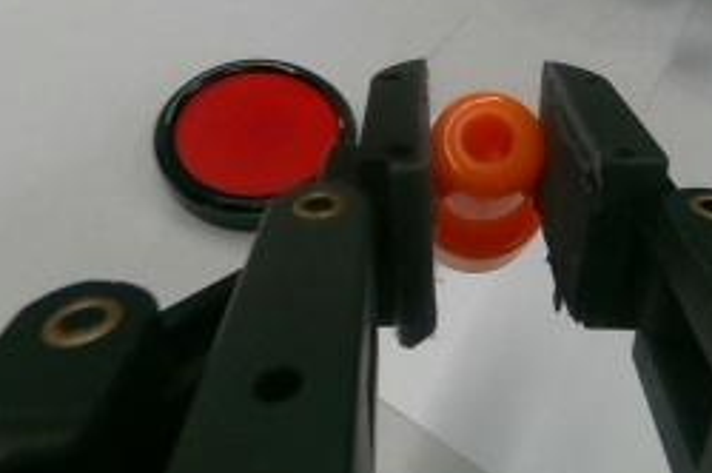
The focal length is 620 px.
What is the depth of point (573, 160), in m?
0.09
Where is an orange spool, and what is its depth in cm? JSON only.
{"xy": [488, 141], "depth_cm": 10.9}
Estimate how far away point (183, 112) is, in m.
0.22
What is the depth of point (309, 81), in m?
0.23
